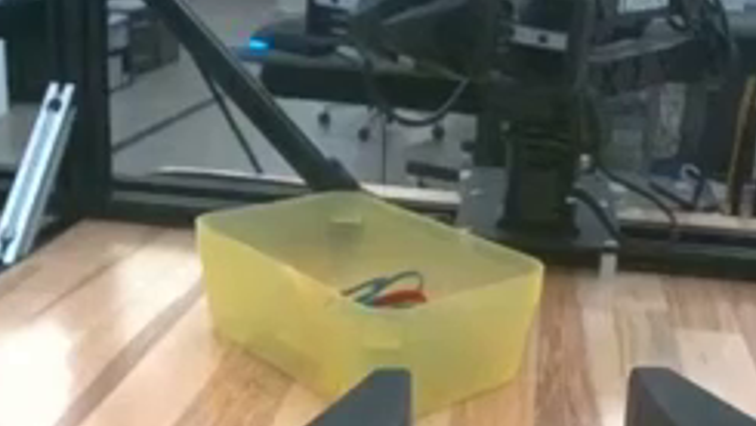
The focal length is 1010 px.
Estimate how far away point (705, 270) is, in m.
0.762
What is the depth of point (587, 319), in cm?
66.6
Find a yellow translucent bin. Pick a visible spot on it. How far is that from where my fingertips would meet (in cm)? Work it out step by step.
Where the fingertips would meet: at (526, 406), depth ≈ 10.9 cm
Yellow translucent bin: at (294, 310), depth ≈ 53.4 cm
Ahead = object depth - fingertip depth = 53.4 - 10.9 = 42.5 cm
Right of the fingertips ≈ -8.2 cm
Down from the fingertips ≈ 2.2 cm
Total distance = √(ahead² + right² + down²) = √(42.5² + (-8.2)² + 2.2²) = 43.3 cm
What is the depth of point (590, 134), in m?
0.739
